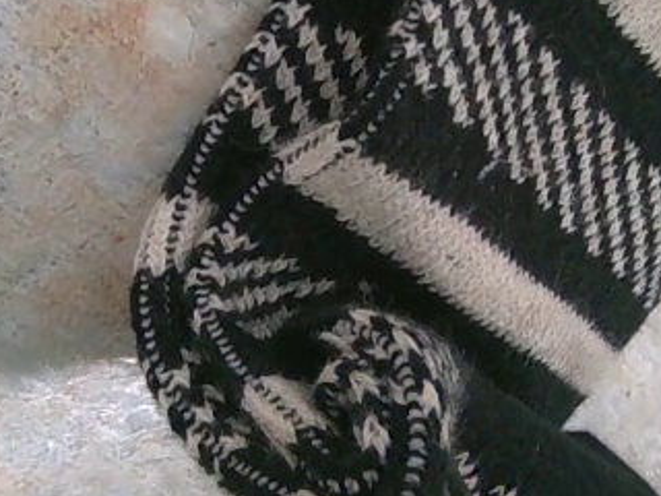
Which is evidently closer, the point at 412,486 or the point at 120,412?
the point at 412,486

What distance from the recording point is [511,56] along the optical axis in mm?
92

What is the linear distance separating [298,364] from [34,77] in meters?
0.04

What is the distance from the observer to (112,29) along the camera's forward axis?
83 millimetres

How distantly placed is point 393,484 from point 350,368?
14 mm

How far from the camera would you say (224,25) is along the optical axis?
88mm

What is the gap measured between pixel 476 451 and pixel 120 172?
53mm

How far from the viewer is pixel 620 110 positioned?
10.4 centimetres

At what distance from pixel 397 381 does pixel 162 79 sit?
41mm

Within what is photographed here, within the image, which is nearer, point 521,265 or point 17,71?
point 17,71

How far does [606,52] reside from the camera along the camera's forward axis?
98 millimetres

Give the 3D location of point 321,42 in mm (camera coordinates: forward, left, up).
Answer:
(89, 1, 23)

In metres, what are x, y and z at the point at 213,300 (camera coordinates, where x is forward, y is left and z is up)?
(0.087, 0.012, -0.005)

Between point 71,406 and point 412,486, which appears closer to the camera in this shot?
point 412,486

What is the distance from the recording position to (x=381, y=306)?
101mm

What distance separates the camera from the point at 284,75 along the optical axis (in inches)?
3.48

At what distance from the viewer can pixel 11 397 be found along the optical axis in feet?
0.32

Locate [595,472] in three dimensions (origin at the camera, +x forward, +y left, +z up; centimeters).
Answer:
(11.4, -3.7, -3.1)

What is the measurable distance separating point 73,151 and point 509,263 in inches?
2.21

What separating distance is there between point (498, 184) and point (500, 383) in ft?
0.10

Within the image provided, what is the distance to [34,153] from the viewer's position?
8.6cm
